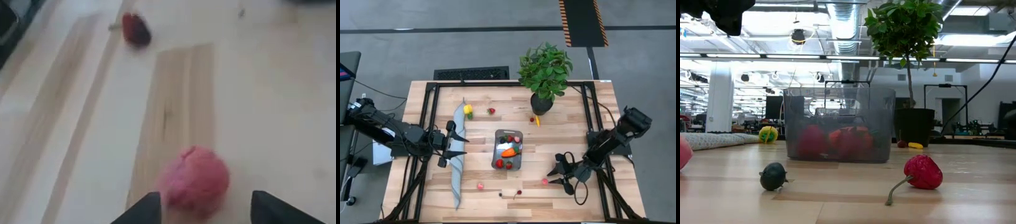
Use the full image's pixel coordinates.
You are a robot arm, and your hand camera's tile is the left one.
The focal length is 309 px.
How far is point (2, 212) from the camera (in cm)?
16.1
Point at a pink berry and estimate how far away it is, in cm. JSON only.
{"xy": [195, 178], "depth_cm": 11.5}
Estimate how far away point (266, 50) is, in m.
0.174
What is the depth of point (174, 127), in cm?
16.0
